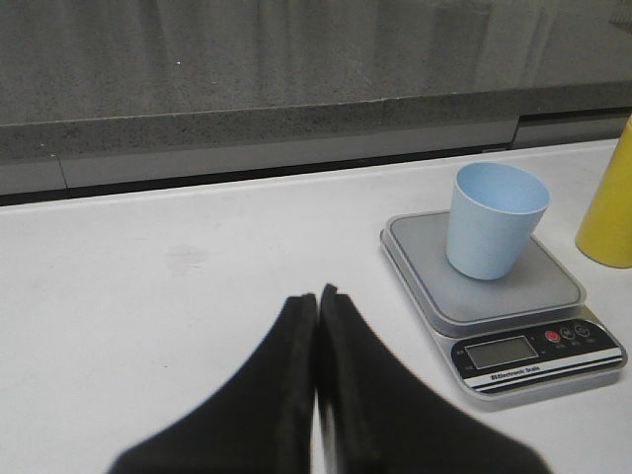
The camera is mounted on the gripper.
The camera's distance to the scale at x=523, y=346 comes out to 39 centimeters.
Seen from the camera, the surface at x=543, y=371 lies at a depth of 37 centimeters.
The difference in camera distance, the surface at x=432, y=70 minus the surface at x=93, y=411, is 31 centimeters.
The camera's distance to the surface at x=227, y=355 comes out to 39 centimeters.
The camera sees the surface at x=598, y=447 at a depth of 34 centimeters.
The real-world distance between the scale at x=523, y=346 and the surface at x=234, y=255 is approximately 27 centimeters.
The z-distance from the camera to the surface at x=432, y=232 is 47 centimeters.
The distance between the lens and the surface at x=234, y=255 is 49 centimeters.
